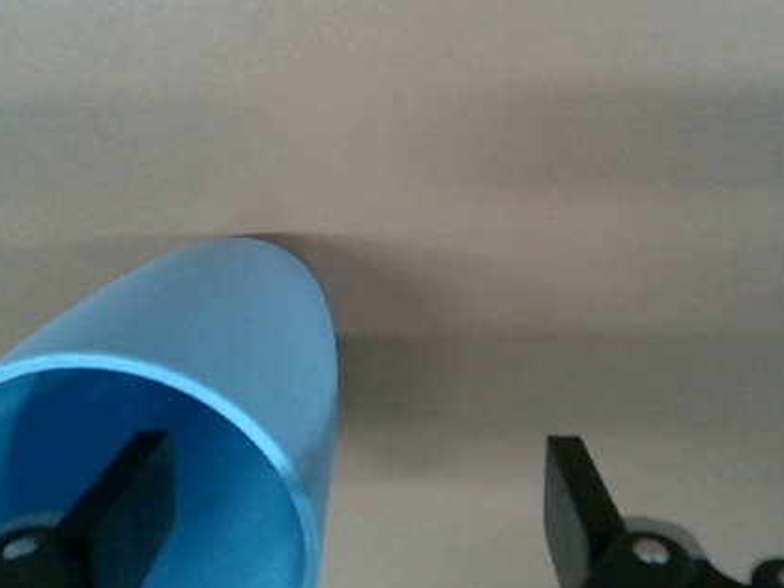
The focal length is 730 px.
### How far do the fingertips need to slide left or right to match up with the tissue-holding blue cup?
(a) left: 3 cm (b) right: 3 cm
a

